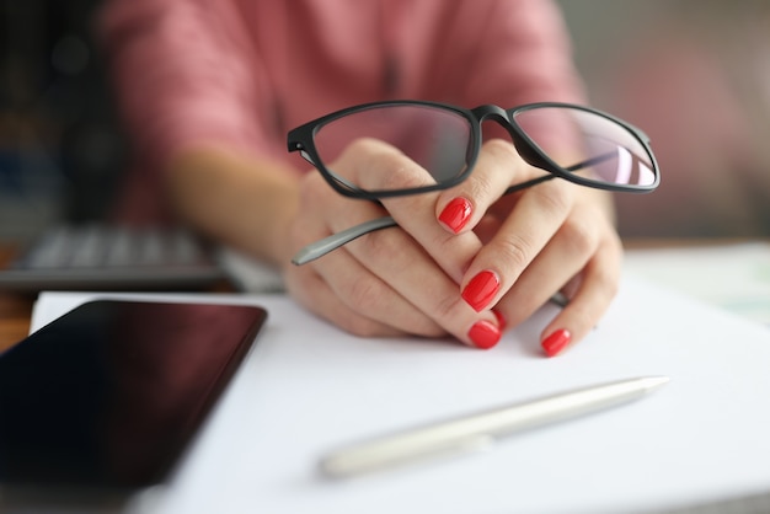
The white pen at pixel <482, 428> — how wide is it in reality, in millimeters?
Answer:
Looks like 10 millimeters.
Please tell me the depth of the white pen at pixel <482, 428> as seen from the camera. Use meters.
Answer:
Depth: 0.300 meters.
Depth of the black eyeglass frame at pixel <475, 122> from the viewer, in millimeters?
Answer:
The black eyeglass frame at pixel <475, 122> sits about 367 millimeters away.
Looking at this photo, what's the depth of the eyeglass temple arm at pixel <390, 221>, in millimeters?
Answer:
Roughly 387 millimeters from the viewpoint.
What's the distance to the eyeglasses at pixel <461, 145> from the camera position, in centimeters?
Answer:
About 37.8 centimeters from the camera.
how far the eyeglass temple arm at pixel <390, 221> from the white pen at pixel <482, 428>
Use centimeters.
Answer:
Estimated: 11.3 centimeters.
